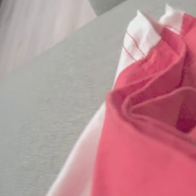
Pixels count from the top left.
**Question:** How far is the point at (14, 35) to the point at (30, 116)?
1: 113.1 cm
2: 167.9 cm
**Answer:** 2: 167.9 cm

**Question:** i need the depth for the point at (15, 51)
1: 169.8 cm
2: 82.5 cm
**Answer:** 1: 169.8 cm

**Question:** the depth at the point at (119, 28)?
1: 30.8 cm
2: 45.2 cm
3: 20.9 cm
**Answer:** 3: 20.9 cm

